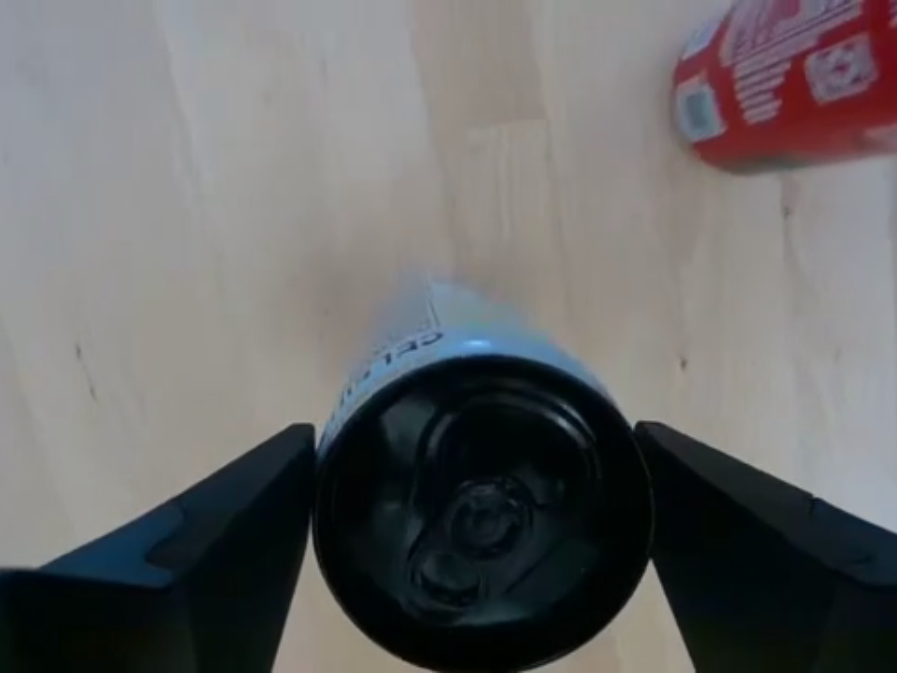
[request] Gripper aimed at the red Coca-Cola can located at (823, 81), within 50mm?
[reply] No
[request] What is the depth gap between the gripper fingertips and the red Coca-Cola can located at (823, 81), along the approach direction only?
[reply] About 7.7cm along the axis.
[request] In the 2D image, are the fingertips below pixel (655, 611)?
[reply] No.
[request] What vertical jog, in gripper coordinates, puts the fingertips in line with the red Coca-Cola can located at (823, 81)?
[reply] You'd move 6.6cm up.
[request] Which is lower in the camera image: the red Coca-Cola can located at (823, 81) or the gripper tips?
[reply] In the camera image, the gripper tips appear lower than the red Coca-Cola can located at (823, 81).
